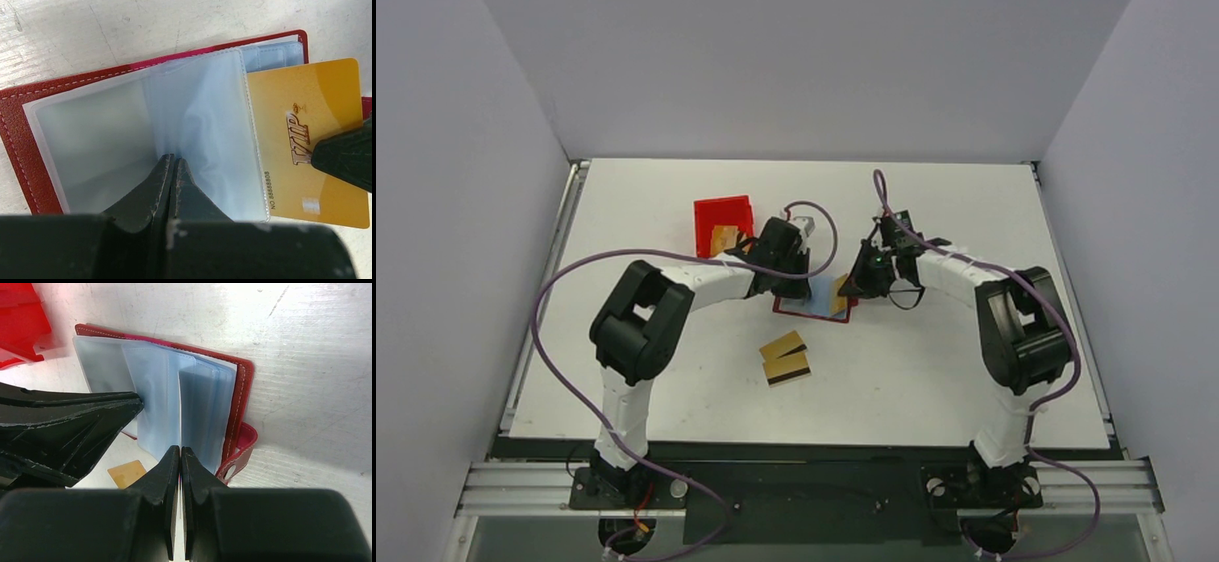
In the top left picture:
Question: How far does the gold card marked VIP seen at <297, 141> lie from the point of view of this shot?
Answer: Approx. 0.143 meters.

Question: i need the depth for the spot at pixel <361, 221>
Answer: Approx. 0.143 meters.

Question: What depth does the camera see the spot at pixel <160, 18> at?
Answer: Approx. 0.134 meters.

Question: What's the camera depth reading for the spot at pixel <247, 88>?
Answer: Approx. 0.149 meters.

